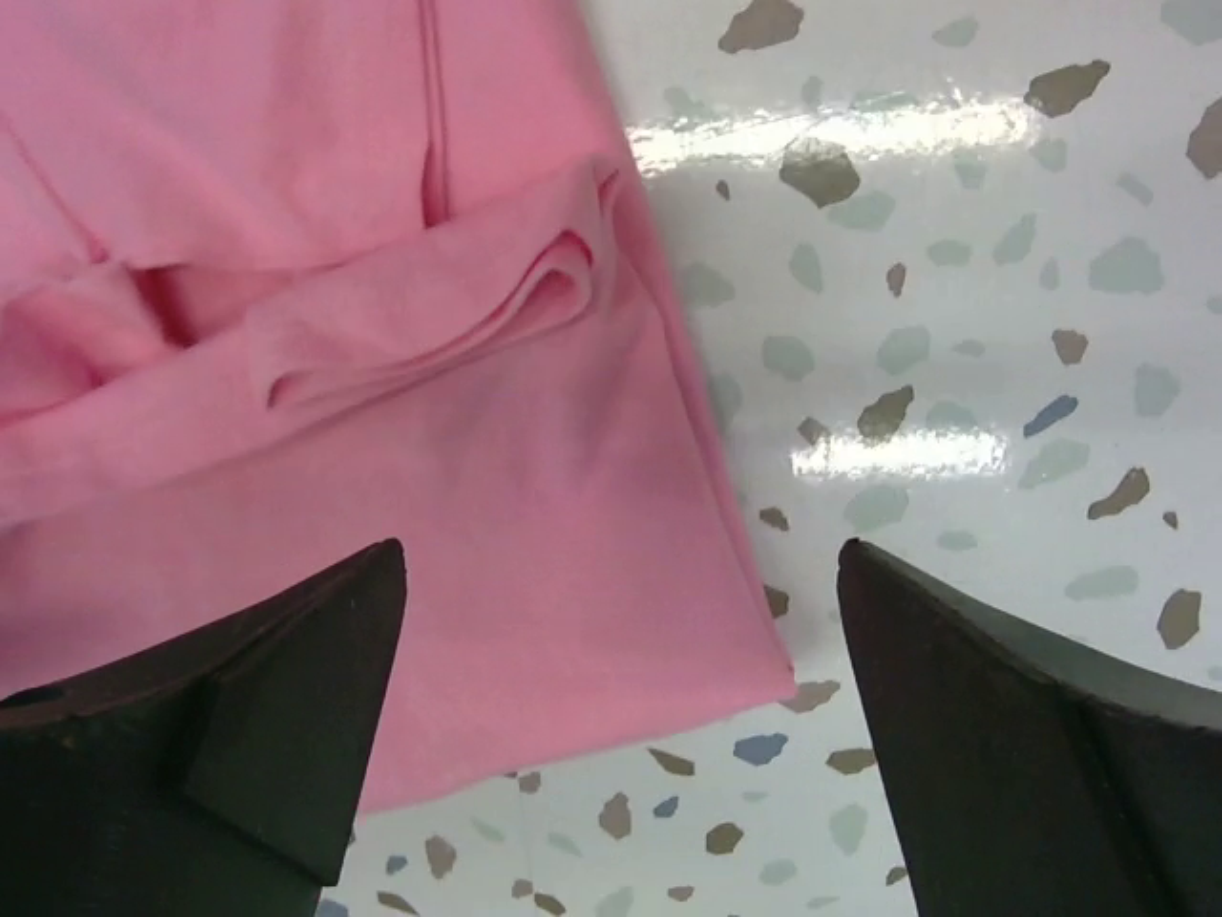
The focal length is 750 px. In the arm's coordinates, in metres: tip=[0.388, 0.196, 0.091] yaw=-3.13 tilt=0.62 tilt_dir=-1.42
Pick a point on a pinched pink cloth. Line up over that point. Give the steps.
Pinched pink cloth: pixel (337, 297)
Going straight down, the gripper lands at: (647, 462)
Offset right in the picture ≈ -0.079 m
Offset up in the picture ≈ 0.048 m
Picture right, in the arm's axes = (cos(yaw), sin(yaw)) = (cos(-3.13), sin(-3.13)) = (-1.000, -0.012)
Picture up, in the arm's axes = (-sin(yaw), cos(yaw)) = (0.012, -1.000)
Move = offset right × picture right + offset up × picture up = -0.079 × (-1.000, -0.012) + 0.048 × (0.012, -1.000) = (0.080, -0.047) m
Target = tip + move = (0.388, 0.196) + (0.080, -0.047) = (0.468, 0.149) m
Distance to move = √(0.080² + (-0.047)²) = 0.093 m
Lined up already (within 0.02 m)? 0.093 ≥ 0.02, so no
